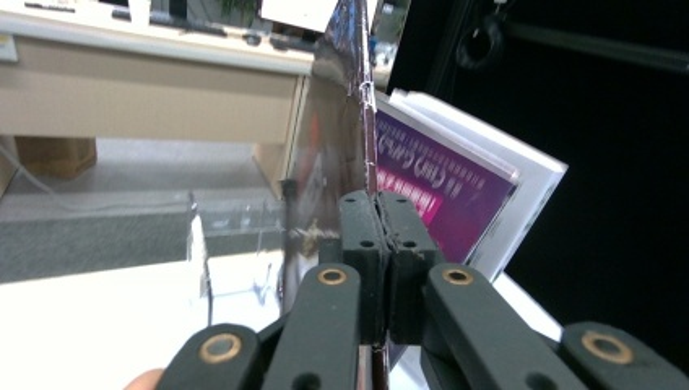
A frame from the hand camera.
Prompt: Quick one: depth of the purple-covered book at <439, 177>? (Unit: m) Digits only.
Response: 0.271

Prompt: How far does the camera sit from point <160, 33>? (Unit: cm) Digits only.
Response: 131.4

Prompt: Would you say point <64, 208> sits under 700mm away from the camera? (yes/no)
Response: No

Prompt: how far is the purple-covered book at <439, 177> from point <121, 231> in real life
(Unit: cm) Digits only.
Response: 150.1

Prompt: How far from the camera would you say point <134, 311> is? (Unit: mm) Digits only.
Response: 380

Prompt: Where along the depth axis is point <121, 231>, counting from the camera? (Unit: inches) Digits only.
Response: 55.4

